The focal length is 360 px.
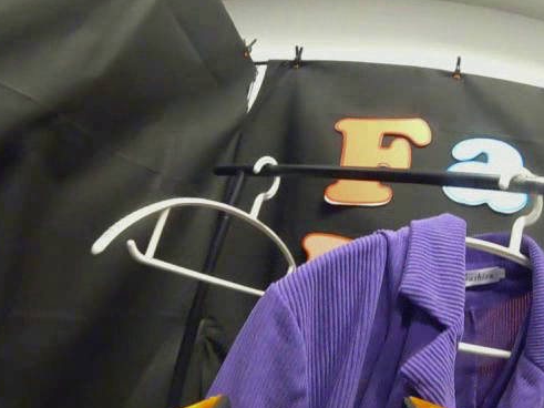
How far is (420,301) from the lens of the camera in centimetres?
20.0

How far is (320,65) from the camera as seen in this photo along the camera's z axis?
3.801ft

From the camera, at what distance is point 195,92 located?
2.958 feet

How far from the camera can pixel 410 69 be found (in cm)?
102.2

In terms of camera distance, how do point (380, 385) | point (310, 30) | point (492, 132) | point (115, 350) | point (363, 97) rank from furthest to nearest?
point (310, 30) → point (363, 97) → point (492, 132) → point (115, 350) → point (380, 385)

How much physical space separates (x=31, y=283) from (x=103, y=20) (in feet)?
1.784

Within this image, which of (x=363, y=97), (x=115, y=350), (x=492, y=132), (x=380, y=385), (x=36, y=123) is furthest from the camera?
(x=363, y=97)

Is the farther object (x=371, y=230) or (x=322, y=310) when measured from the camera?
(x=371, y=230)

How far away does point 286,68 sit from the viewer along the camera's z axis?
121.1 cm

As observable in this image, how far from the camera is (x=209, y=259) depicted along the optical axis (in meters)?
0.468

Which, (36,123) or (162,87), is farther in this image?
(162,87)

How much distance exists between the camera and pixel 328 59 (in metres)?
1.178

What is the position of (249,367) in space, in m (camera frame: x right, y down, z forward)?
(-0.017, 0.114, 0.199)

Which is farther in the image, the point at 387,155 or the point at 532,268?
the point at 387,155

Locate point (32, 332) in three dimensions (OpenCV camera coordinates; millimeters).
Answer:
(-430, 235, 478)

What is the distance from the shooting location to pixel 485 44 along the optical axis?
5.837 ft

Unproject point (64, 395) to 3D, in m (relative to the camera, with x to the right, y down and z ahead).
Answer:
(-0.431, 0.406, 0.515)

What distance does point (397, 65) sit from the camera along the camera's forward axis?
1.044 meters

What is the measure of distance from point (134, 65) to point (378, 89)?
717 mm

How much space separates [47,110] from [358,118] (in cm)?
80.8

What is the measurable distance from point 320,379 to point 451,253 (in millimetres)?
136

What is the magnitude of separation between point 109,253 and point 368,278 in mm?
601

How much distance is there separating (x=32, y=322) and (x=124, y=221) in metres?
0.404
